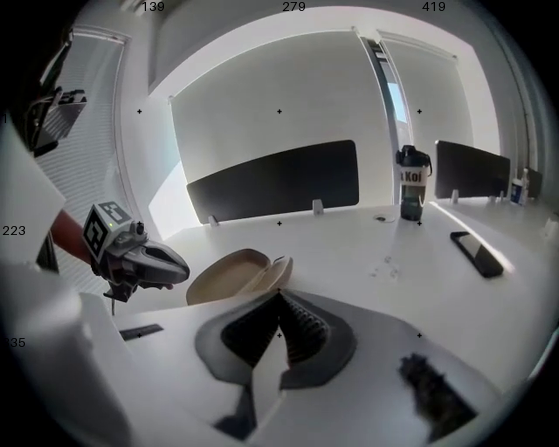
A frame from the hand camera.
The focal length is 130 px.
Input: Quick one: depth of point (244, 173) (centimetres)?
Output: 50.4 centimetres.
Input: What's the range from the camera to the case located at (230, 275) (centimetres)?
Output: 24.2 centimetres.
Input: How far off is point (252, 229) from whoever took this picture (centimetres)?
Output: 50.0 centimetres.
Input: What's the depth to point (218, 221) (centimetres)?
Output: 64.5 centimetres.
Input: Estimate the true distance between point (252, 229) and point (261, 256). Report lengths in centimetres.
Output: 24.6 centimetres.
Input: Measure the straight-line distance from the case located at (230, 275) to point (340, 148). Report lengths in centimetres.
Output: 48.5 centimetres.
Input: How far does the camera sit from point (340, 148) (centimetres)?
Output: 38.6 centimetres.
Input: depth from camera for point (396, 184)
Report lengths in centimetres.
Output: 53.6 centimetres.
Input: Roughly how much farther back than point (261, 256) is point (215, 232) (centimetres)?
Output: 29.4 centimetres.
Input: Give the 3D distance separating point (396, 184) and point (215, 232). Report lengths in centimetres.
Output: 92.2 centimetres.
